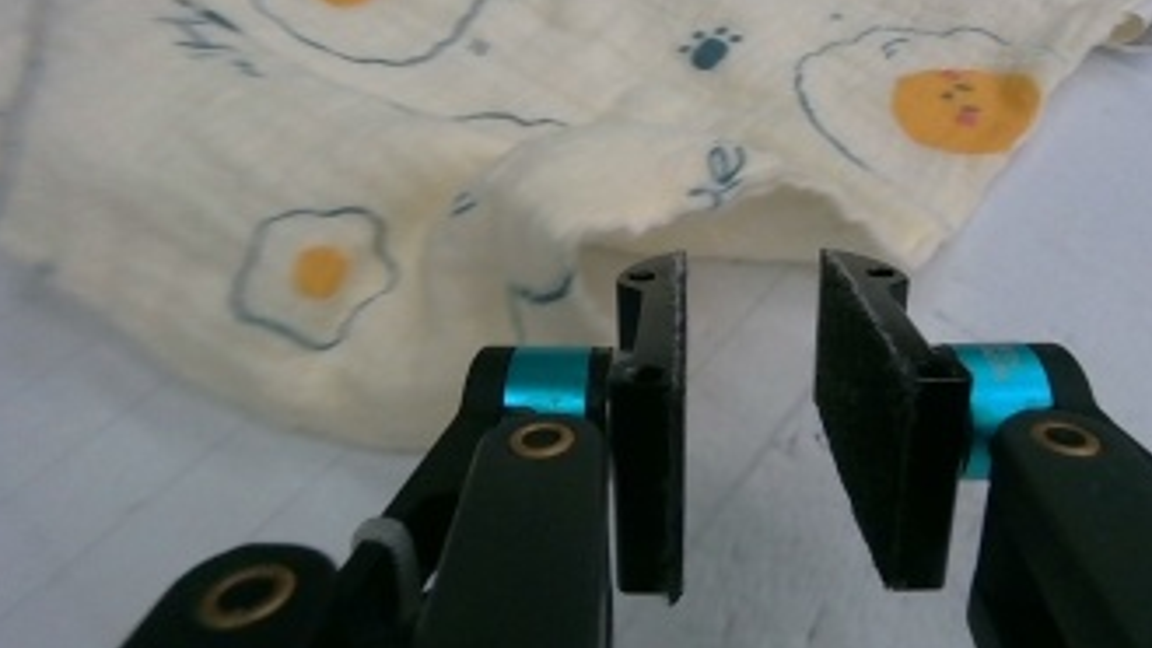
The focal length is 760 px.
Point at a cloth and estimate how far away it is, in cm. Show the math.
Location: (421, 89)
Endpoints: (12, 159), (1006, 159)
Size in the image = 1006 − 12 = 994 px
True size ≈ 23.4 cm
Distance = focal length × true size / size in the image = 760 × 23.4 / 994 = 17.9 cm
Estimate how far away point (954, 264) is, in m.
0.166
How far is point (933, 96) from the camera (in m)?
0.197
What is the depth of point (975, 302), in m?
0.160
